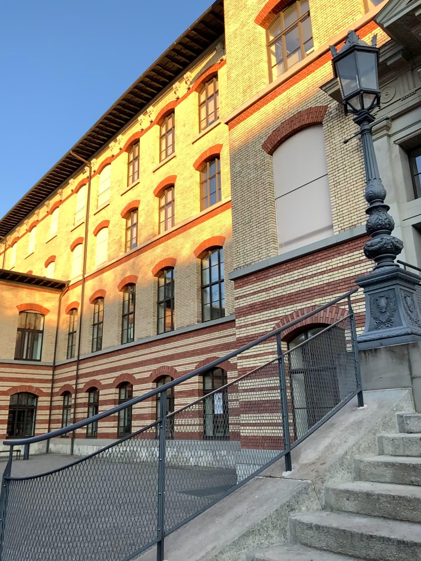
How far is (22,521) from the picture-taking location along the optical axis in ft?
8.79

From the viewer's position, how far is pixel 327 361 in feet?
12.3

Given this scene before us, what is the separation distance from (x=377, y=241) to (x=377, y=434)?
2.13 metres

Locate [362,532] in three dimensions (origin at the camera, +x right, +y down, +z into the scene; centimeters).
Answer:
(81, 137, 247)

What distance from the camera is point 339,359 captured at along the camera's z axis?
391cm

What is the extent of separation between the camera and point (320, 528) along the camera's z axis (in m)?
2.62

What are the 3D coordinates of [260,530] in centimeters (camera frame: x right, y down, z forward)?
(30, 150, 274)

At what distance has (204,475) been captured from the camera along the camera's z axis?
2889 millimetres

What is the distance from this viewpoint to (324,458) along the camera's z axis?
3256 mm

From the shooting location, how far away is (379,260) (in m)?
4.86

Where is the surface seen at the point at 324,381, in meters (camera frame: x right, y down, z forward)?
(0.90, 0.84, 3.66)

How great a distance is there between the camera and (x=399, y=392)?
405cm

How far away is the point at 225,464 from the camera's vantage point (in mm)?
2971

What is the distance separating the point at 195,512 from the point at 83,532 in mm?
697
